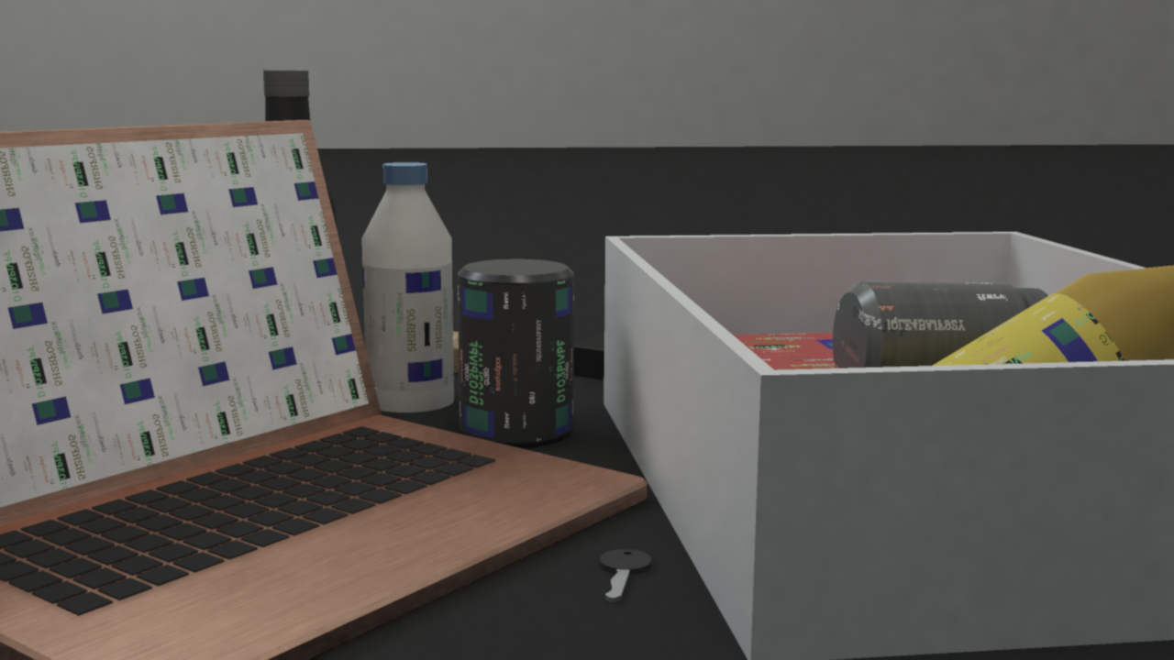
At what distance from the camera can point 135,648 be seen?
19.33 inches

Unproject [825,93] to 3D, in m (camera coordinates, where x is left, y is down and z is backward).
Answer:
(-0.718, -0.715, -3.798)

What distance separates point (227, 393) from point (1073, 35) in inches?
147.04

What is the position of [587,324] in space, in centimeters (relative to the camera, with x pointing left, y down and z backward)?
(0.0, -0.5, -116.8)

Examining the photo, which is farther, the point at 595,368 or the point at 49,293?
the point at 595,368

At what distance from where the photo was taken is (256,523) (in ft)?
2.05

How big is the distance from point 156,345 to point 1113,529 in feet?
1.63

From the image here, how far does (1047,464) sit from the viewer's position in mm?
507

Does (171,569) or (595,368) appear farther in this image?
(595,368)

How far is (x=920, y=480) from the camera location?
501 mm

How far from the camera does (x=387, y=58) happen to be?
354.2 centimetres

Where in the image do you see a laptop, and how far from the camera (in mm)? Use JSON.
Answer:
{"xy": [222, 415], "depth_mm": 728}

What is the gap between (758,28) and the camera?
3.72 meters

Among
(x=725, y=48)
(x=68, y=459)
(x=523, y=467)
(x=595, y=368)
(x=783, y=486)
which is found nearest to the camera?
(x=783, y=486)

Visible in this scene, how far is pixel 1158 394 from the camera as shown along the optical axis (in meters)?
0.51

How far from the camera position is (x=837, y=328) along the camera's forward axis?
683mm

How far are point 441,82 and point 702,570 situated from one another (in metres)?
3.14

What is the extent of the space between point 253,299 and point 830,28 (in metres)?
3.26

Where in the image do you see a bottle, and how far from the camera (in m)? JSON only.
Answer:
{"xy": [408, 296], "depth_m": 0.854}
